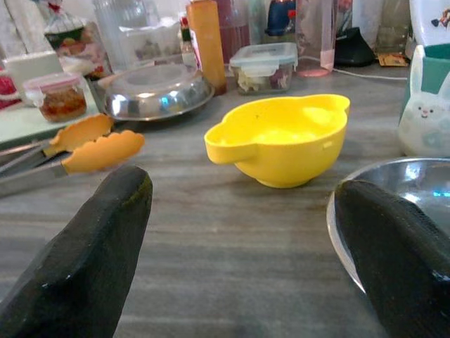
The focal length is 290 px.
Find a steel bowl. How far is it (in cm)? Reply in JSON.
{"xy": [153, 93], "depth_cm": 39.7}
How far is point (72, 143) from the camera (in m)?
0.38
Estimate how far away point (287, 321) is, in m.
0.15
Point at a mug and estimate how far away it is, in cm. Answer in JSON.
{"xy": [41, 68], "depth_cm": 50.7}
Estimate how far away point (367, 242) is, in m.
0.08
